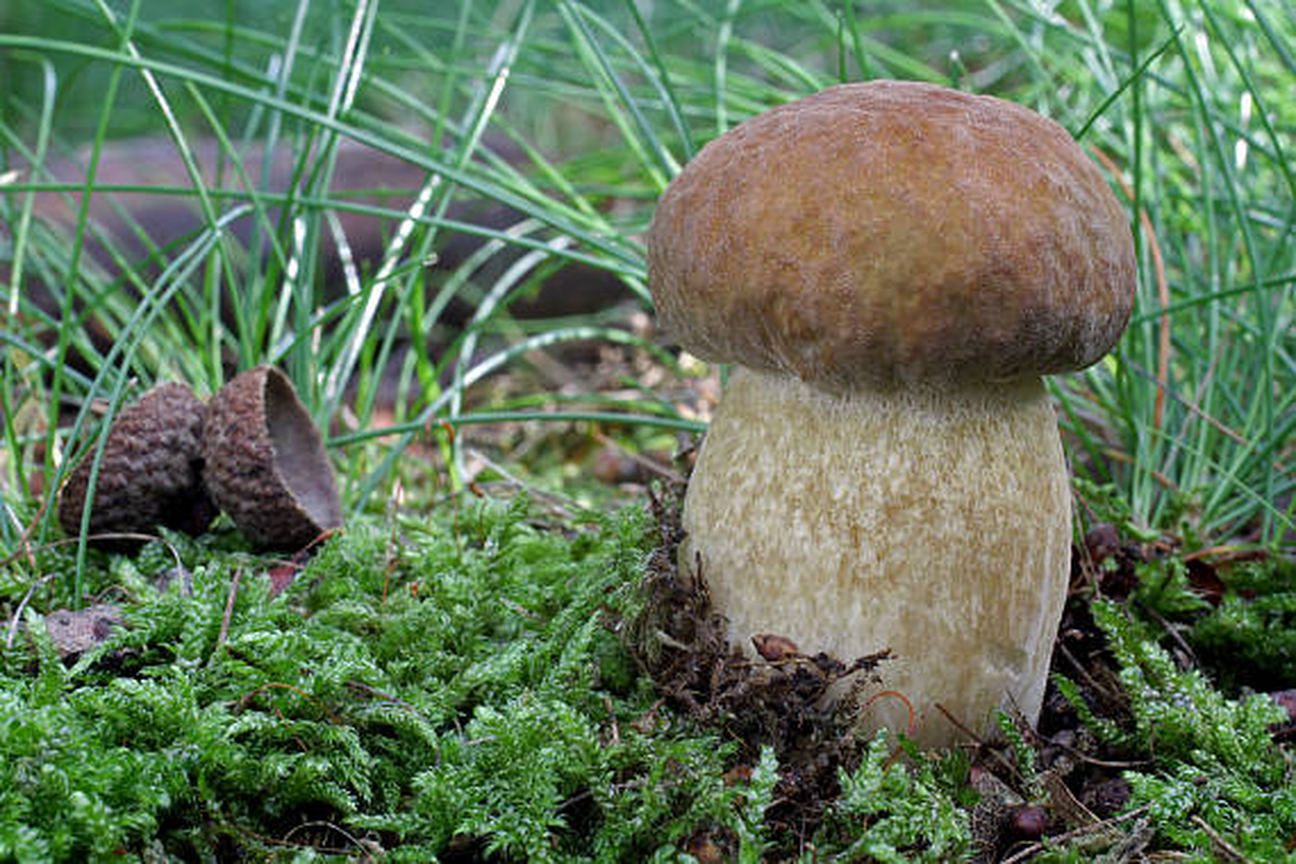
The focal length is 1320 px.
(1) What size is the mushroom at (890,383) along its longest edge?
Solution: 7.4 centimeters
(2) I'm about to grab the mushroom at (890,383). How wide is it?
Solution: 4.4 centimeters
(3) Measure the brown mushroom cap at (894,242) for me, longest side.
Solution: 5.1 centimeters
